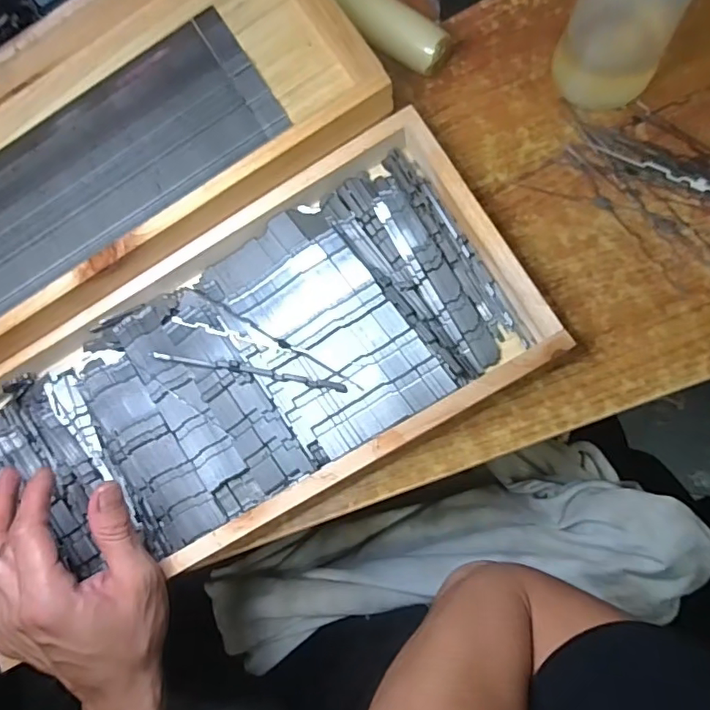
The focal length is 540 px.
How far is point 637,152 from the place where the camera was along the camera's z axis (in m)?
0.39

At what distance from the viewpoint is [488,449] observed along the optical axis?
360mm

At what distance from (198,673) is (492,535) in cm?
55.0

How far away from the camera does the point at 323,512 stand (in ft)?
1.19

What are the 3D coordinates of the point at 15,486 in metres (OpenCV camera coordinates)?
(-0.224, 0.087, 0.334)

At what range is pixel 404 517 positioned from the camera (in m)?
0.58

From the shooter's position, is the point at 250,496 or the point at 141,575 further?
the point at 250,496

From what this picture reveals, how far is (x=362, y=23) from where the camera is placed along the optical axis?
396 millimetres

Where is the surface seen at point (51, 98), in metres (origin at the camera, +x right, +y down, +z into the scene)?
(-0.241, -0.201, 0.418)

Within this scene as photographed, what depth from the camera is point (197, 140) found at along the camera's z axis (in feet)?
1.26

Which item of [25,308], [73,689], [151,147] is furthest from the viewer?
[151,147]

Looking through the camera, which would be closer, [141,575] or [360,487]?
[141,575]

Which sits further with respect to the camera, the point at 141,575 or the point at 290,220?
the point at 290,220

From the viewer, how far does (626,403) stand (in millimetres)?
356

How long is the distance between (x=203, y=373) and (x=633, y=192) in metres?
0.32

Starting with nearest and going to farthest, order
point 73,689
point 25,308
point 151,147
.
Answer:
point 73,689 → point 25,308 → point 151,147

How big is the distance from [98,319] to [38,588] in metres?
0.19

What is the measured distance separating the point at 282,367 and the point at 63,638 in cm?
20.6

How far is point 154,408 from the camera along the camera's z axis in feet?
1.20

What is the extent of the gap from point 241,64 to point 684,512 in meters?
0.48

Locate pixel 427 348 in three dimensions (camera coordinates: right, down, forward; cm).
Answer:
(4.5, -0.3, 35.5)

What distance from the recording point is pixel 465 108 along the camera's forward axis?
1.336 feet

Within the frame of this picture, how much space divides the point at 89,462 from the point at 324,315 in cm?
19.9
